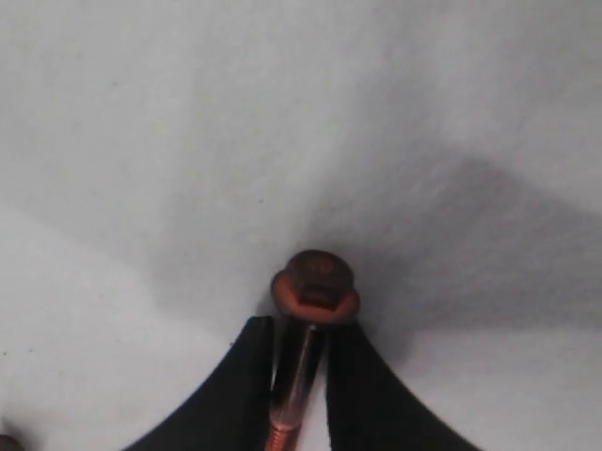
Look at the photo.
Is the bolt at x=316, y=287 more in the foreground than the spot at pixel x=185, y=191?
yes

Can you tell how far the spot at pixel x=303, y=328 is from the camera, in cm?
approximately 10.1 cm

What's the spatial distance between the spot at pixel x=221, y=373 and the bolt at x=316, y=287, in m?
approximately 0.026 m

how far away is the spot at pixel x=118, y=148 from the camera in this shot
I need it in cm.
approximately 12.0 cm

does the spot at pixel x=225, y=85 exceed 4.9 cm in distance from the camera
yes

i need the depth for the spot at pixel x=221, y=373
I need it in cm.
approximately 8.7 cm

